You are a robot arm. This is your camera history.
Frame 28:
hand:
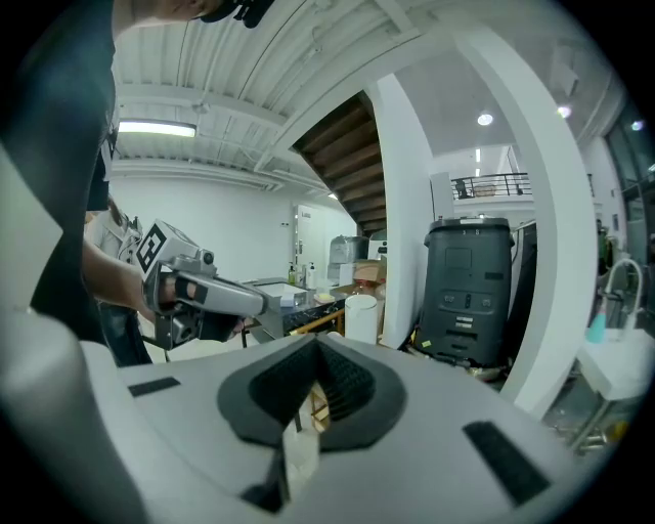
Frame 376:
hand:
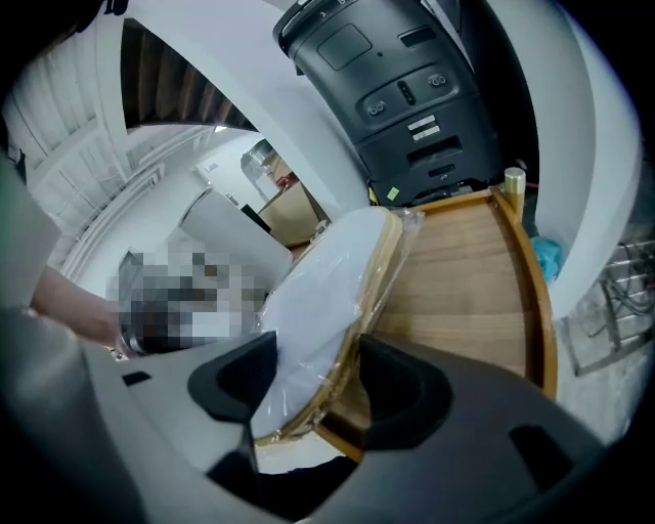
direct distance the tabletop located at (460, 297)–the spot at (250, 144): 14.0 ft.
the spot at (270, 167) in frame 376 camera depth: 3.7 ft.
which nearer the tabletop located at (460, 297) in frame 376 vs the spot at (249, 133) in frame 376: The tabletop located at (460, 297) in frame 376.
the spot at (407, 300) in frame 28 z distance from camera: 3.5 ft.
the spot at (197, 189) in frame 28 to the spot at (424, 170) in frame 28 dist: 11.6 ft.
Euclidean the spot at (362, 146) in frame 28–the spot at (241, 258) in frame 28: 9.0 ft.
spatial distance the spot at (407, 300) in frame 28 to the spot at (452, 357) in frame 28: 1.7 ft.
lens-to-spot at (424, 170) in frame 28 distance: 5.0 ft.
